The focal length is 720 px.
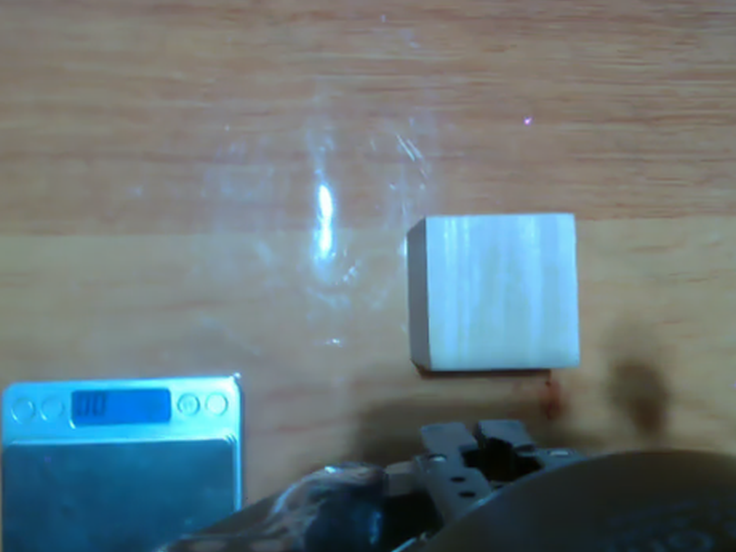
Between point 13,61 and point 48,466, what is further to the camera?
point 13,61

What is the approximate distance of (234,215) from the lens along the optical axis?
339 mm

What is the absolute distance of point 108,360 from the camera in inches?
13.12

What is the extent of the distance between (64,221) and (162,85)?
78 mm

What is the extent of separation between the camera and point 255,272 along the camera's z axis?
1.108 feet

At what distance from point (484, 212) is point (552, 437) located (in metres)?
0.110

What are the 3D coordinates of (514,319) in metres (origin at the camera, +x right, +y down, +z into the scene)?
(0.057, 0.017, 0.284)

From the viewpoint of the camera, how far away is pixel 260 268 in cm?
33.8

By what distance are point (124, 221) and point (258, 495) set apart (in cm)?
14.2

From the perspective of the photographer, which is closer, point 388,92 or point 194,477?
point 194,477

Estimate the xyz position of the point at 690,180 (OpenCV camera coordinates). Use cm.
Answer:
(15.2, -4.5, 34.9)

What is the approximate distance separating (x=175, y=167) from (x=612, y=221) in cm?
20.7

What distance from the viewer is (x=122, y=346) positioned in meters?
0.334

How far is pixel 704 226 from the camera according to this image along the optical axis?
34.8cm

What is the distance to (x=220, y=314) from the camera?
0.336 meters

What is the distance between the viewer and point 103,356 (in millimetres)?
333

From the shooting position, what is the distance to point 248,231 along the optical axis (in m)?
0.339

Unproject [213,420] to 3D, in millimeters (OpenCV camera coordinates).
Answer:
(-69, 65, 324)

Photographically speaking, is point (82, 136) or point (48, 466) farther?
point (82, 136)

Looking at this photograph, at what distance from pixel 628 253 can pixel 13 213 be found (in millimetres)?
288

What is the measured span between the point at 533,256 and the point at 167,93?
7.30 inches
